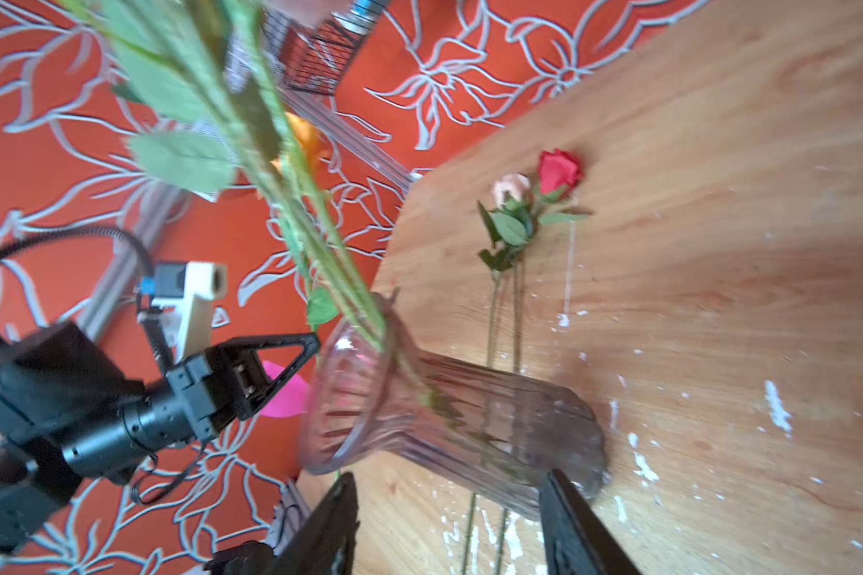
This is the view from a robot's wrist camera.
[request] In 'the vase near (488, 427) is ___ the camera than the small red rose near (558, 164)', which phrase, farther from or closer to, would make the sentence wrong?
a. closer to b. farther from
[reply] b. farther from
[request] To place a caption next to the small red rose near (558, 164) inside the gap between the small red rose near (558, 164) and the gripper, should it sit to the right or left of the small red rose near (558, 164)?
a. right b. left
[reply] b. left
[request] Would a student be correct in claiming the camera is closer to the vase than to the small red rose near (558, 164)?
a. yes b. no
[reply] a. yes
